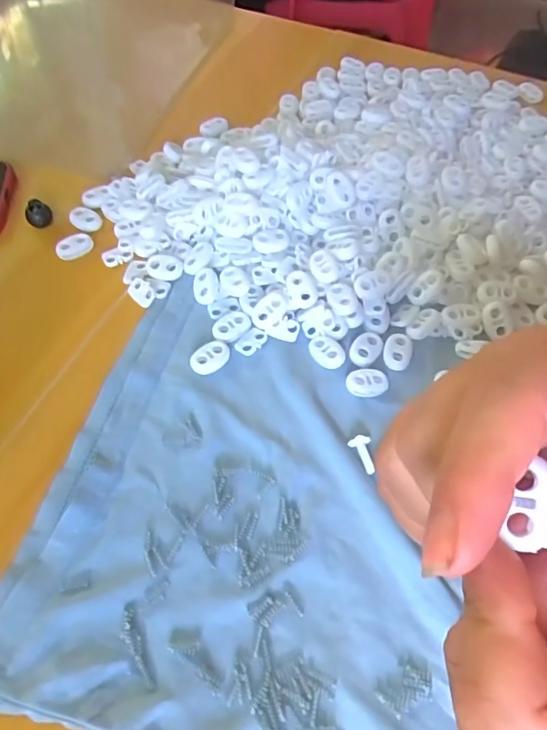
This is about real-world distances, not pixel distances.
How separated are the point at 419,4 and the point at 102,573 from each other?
1.162 meters

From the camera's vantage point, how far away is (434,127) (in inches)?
14.77

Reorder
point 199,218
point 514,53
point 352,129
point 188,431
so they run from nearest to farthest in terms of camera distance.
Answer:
point 188,431 → point 199,218 → point 352,129 → point 514,53

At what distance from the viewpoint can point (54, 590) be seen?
0.709 feet

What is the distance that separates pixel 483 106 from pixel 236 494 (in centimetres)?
35.0

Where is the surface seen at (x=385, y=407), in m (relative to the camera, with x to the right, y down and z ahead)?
(0.058, 0.022, 0.268)

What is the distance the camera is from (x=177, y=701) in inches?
7.77

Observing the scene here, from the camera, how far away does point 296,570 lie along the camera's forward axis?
0.224 metres

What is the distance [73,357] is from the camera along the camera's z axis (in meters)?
0.294

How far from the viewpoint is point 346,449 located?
0.254m

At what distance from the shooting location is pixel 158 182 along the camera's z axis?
33.4 cm

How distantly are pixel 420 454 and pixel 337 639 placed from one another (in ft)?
0.388

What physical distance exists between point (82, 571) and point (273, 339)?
0.145m

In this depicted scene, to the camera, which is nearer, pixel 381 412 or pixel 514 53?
pixel 381 412

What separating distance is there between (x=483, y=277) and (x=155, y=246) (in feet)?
0.636

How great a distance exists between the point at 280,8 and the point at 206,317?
39.94 inches

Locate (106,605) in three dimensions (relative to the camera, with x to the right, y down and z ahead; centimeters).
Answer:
(-6.9, 9.9, 21.5)

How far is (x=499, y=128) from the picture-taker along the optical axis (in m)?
0.385

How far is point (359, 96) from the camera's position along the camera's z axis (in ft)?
1.356

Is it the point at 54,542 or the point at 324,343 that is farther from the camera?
the point at 324,343

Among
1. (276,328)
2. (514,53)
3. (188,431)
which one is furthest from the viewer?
(514,53)

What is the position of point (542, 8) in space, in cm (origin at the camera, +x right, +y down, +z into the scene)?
(22.9, -30.3, 44.4)

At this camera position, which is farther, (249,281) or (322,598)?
(249,281)
